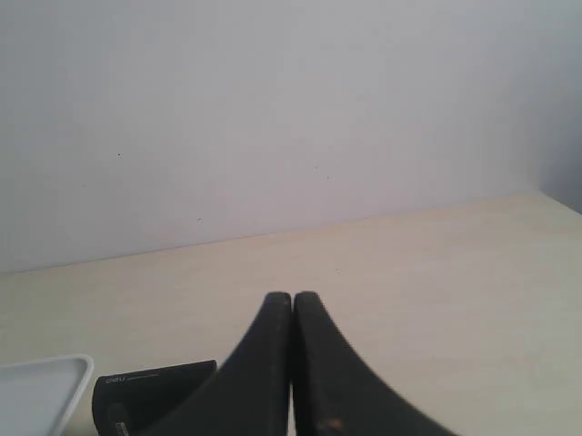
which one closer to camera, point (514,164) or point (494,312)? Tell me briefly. Point (494,312).
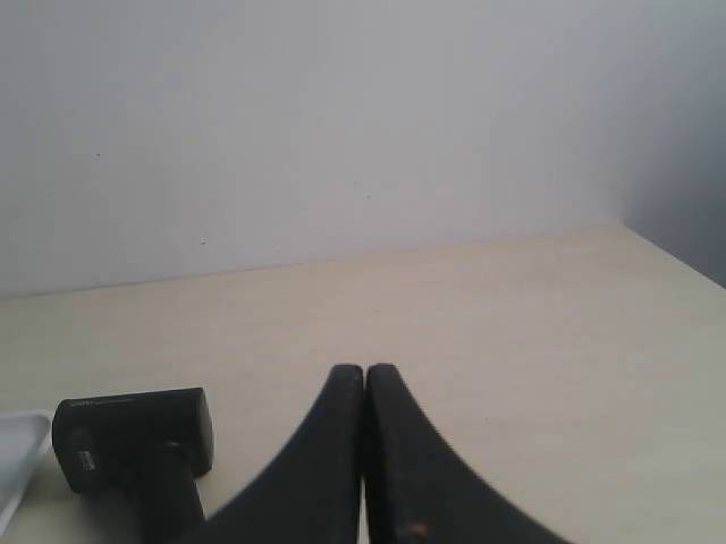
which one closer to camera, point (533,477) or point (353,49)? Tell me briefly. Point (533,477).
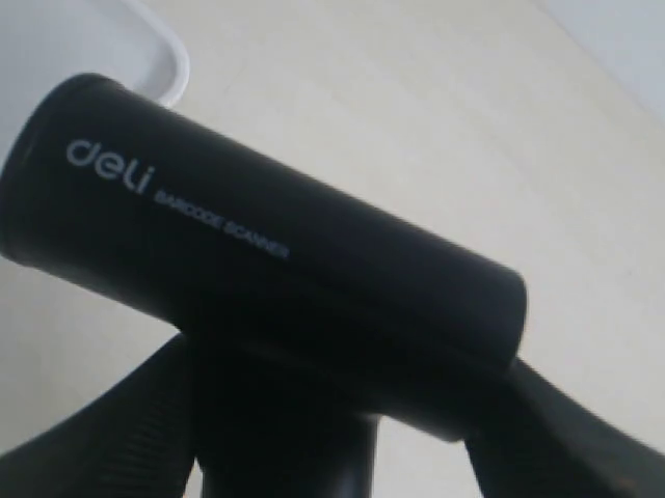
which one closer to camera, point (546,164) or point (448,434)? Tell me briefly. Point (448,434).
